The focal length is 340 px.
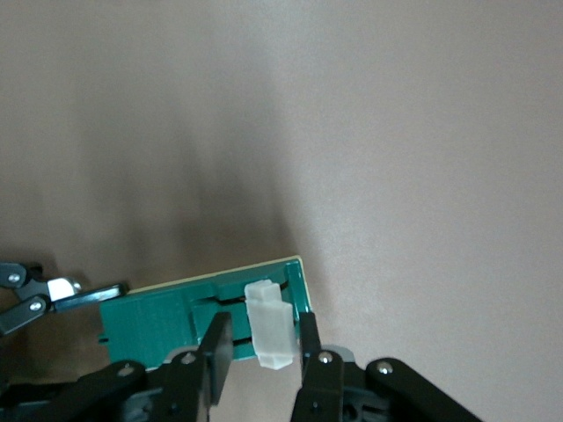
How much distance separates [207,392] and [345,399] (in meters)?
0.046

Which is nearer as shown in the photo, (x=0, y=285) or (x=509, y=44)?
(x=0, y=285)

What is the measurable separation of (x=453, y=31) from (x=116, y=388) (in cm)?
27.2

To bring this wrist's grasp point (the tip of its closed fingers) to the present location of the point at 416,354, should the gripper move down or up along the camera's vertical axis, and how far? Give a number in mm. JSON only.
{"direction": "down", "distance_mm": 35}

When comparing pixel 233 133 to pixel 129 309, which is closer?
pixel 129 309

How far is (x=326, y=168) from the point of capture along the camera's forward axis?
22.6 centimetres

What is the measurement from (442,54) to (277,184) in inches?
5.59

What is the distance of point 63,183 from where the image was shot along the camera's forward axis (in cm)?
22.3

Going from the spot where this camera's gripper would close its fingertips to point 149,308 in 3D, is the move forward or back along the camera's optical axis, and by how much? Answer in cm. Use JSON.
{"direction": "forward", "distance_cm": 2.9}

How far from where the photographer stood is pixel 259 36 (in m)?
0.227

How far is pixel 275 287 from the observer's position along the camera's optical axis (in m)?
0.156

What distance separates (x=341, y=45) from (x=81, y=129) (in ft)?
0.599

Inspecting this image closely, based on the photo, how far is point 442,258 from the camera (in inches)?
8.88

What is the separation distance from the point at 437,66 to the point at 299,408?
0.228m

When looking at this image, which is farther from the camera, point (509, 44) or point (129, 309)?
point (509, 44)

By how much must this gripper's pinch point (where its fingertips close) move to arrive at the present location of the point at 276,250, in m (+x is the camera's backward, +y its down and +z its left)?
(-0.060, -0.035, -0.006)

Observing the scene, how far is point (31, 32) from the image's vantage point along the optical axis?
8.86 inches

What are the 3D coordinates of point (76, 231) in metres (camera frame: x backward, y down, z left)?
(-0.223, 0.013, 0.137)

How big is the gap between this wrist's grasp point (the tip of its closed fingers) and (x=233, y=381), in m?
0.081

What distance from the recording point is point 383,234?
0.739 feet

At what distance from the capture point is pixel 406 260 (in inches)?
8.87

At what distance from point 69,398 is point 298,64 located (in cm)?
21.3

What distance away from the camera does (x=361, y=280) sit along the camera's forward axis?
225 millimetres

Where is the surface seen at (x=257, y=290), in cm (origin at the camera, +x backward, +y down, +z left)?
(-15.2, 3.5, 1.2)

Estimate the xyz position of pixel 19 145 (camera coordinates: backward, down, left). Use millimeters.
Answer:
(-223, -44, 175)
